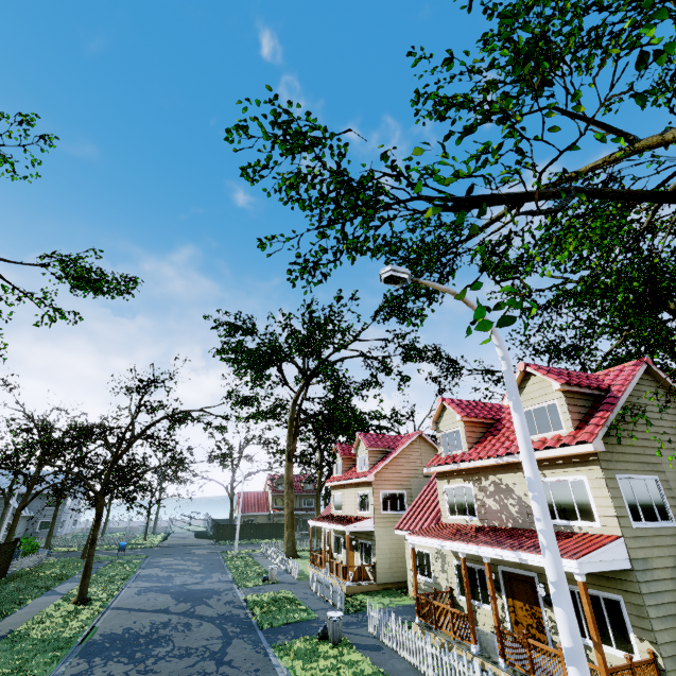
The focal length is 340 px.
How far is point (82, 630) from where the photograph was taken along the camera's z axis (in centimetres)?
1456

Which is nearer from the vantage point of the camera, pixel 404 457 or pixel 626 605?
pixel 626 605

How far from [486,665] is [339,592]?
28.8 ft

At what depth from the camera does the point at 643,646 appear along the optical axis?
8.49 m

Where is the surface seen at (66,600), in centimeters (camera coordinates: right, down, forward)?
(-1523, 1470, 1901)

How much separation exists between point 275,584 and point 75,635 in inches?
453

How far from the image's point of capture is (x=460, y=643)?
11646 mm

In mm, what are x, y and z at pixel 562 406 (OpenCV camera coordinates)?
(7537, 2307, 11372)

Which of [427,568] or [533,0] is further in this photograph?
[427,568]

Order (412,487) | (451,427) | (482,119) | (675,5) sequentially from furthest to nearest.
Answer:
(412,487) > (451,427) > (675,5) > (482,119)

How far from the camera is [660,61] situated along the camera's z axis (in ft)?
11.9

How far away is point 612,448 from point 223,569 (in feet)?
98.9

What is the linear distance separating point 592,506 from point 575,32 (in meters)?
12.5

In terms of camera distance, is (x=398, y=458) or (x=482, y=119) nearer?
(x=482, y=119)

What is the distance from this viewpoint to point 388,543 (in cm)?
2158

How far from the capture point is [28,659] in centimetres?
1189

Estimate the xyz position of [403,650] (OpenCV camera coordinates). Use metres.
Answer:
(2.41, 11.39, 12.39)

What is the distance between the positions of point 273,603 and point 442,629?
9.77 m

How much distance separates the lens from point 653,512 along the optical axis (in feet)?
33.2

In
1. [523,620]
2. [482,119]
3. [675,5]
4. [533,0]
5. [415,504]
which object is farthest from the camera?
[415,504]

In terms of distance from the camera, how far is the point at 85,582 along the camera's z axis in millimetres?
18827

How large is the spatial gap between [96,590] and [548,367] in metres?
28.5

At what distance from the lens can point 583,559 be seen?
8.48 meters
